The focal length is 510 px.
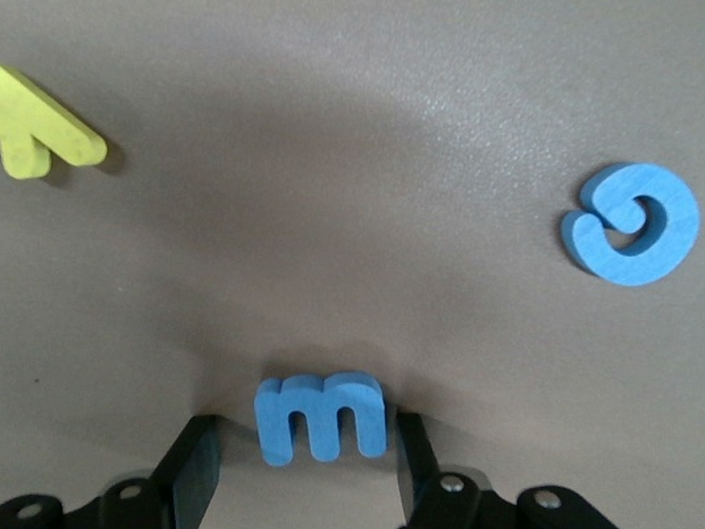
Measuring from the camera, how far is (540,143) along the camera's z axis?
0.440 feet

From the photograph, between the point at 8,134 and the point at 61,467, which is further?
the point at 61,467

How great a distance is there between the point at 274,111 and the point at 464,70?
0.050 meters

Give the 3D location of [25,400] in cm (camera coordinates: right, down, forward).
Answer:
(-9.6, 4.0, 14.8)

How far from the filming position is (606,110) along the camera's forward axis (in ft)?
0.435

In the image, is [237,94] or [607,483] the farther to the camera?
[607,483]

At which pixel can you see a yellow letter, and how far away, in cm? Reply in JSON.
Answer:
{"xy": [23, 136], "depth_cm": 12.3}

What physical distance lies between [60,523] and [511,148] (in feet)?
0.453

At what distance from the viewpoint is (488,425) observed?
0.501ft

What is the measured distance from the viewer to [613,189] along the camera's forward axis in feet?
0.430

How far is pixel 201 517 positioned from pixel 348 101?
12.1 cm

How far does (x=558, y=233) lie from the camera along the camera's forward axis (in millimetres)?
140

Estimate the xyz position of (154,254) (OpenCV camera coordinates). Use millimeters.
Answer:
(-54, -3, 139)

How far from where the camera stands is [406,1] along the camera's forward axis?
125 mm

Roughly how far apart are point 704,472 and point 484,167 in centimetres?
11.7

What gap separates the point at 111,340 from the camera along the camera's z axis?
14.4 cm

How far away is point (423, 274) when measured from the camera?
142mm
